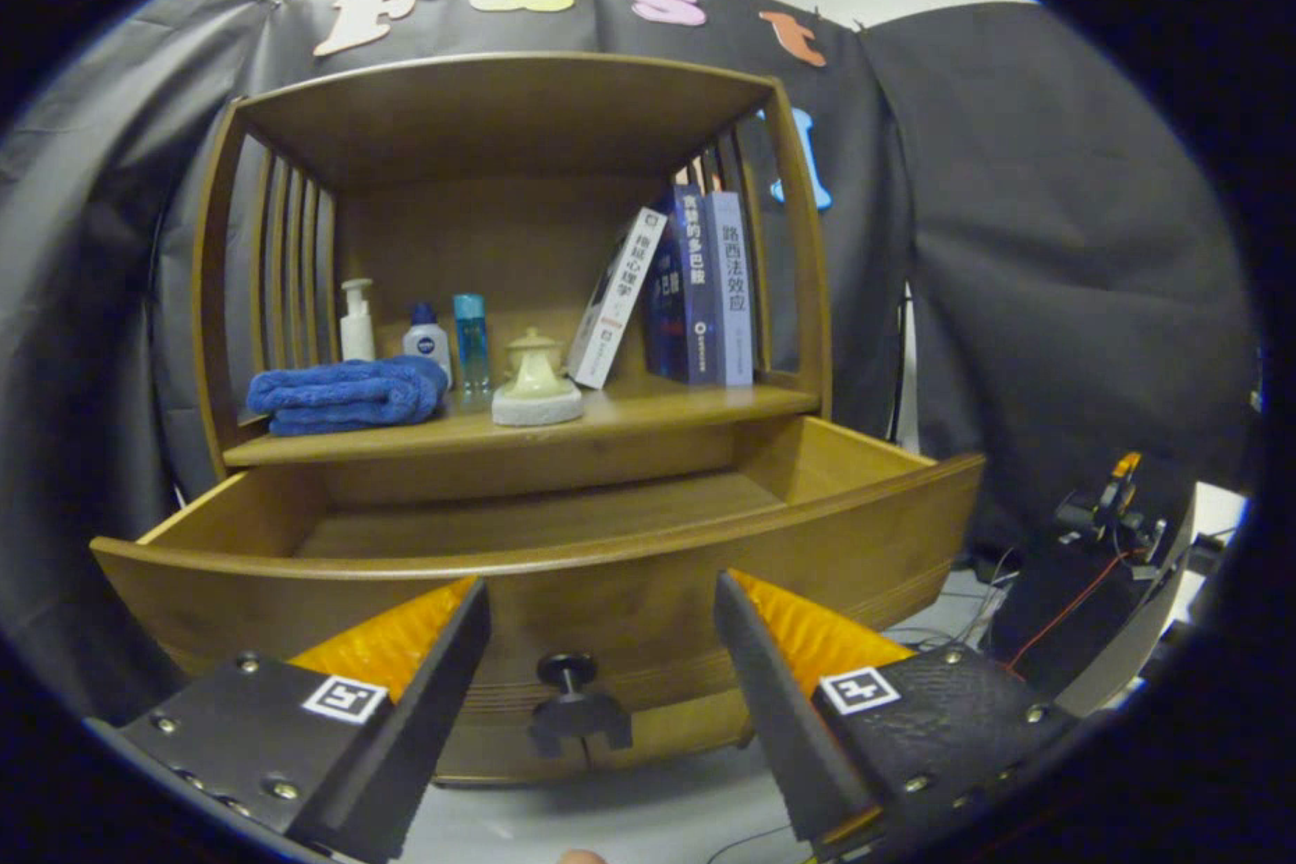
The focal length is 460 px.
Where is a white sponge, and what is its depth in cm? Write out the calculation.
Pixel: (516, 410)
Edge pixels: (492, 408), (581, 404)
Apparent span = √((581 - 492)² + (408 - 404)²) = 89 px
Real span ≈ 6.9 cm
Distance = focal length · real span / apparent span = 460 · 6.9 / 89 = 35.7 cm
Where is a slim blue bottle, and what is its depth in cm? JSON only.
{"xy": [466, 305], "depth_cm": 54.9}
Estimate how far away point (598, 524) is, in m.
0.409
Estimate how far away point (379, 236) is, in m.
0.588
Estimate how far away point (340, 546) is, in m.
0.365
